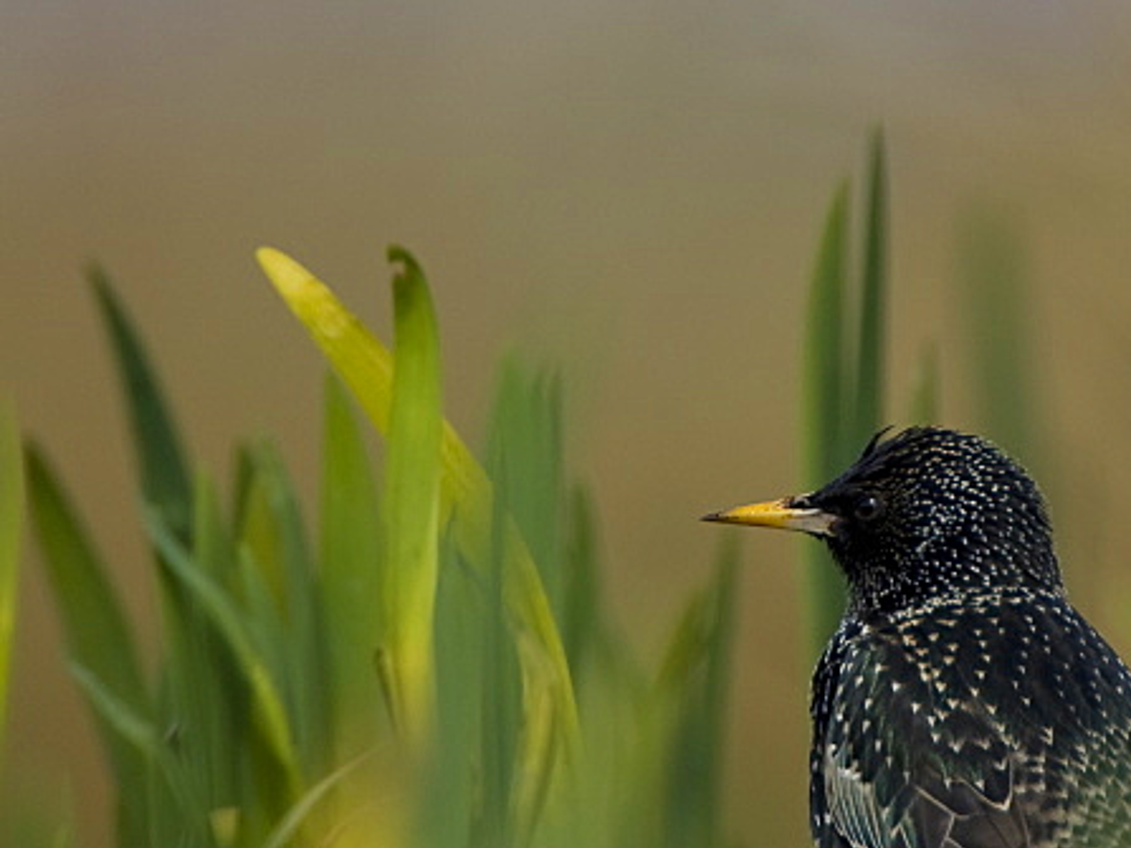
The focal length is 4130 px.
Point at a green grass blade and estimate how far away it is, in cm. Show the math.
Pixel: (456, 484)
Endpoints: (269, 246), (578, 732)
Apparent size = sqrt((578 - 269)^2 + (732 - 246)^2) = 576 px
True size: about 13.2 cm
Distance = focal length * true size / apparent size = 4130 * 13.2 / 576 = 94.6 cm
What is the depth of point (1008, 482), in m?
1.113
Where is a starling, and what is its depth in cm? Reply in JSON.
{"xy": [993, 748], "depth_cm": 103.7}
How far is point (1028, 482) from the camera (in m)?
1.122
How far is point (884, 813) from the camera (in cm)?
103.7
